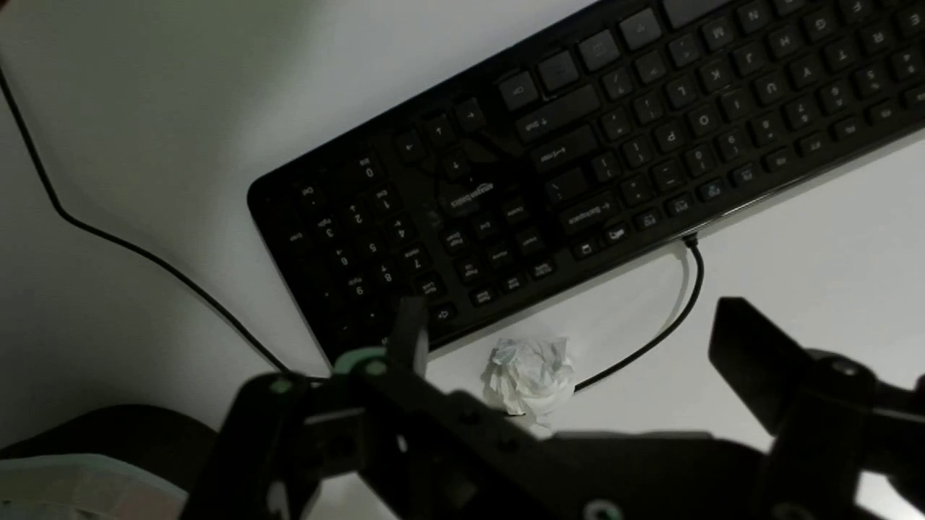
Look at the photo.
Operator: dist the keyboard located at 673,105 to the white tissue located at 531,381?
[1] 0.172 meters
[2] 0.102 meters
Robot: [1] 0.172 meters
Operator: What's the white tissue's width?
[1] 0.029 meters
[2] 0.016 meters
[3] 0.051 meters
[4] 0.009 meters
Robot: [3] 0.051 meters
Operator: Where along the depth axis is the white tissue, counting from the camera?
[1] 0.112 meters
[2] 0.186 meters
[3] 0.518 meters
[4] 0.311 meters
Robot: [4] 0.311 meters
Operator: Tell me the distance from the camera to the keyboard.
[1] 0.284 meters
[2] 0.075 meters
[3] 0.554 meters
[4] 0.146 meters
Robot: [1] 0.284 meters
